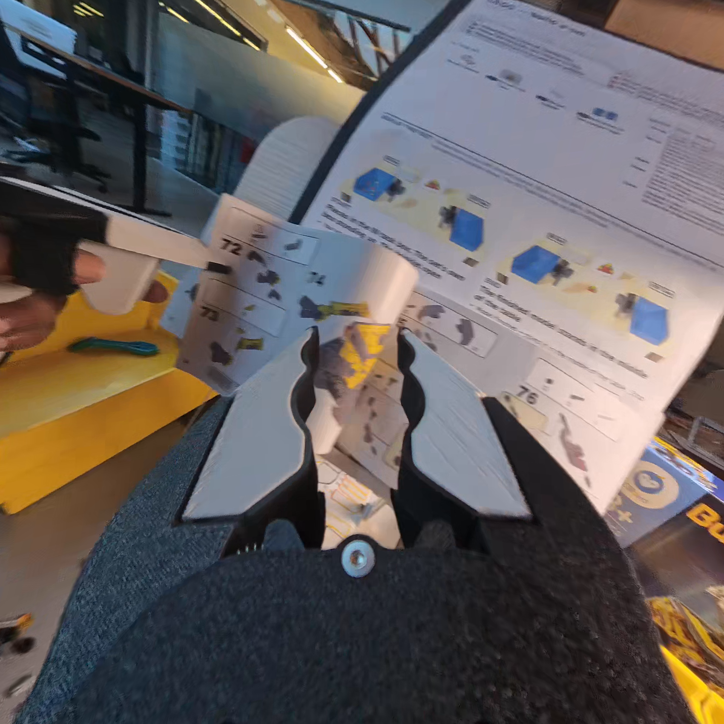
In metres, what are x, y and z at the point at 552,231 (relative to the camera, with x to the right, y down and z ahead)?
(0.134, -0.092, 0.214)

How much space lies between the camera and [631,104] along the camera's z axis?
0.243m

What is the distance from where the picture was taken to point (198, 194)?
4.299 m

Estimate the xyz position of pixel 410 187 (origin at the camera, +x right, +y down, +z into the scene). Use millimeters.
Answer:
(37, -132, 230)

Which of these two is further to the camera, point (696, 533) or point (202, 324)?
point (696, 533)

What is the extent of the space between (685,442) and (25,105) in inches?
173.34

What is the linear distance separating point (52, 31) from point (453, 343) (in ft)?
14.725

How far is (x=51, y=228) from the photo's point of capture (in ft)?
0.481

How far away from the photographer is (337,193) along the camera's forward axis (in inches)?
9.35

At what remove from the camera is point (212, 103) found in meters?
4.249

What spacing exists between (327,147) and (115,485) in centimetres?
36.6

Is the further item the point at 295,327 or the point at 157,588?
the point at 295,327

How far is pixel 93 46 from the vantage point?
3969 mm

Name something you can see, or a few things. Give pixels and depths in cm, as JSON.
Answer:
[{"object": "blue kit box", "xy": [666, 493], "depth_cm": 29.3}, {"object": "curled page", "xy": [368, 282], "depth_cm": 17.8}]

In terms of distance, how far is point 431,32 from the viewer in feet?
0.885

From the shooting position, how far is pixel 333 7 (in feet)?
10.334

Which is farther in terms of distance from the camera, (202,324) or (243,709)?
(202,324)

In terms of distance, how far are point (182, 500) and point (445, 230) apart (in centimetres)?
22.7
